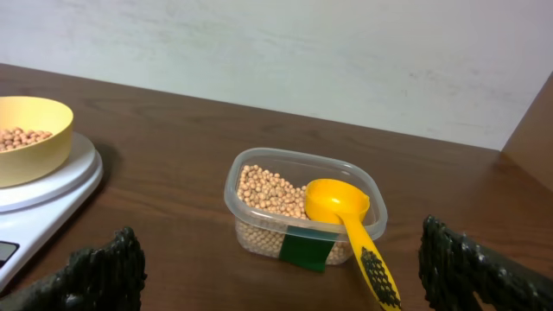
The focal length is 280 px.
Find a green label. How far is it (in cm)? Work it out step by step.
Position in the image: (304, 251)
Opposite edges: (284, 239), (328, 253)
Apparent span = √((328 − 284)² + (253 − 239)²) = 46 px
Real span ≈ 4.5 cm
Distance from the camera = focal length × real span ÷ apparent span = 280 × 4.5 ÷ 46 = 27.4 cm
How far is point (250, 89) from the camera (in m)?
0.598
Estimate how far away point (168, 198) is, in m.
0.336
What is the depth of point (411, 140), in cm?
61.9
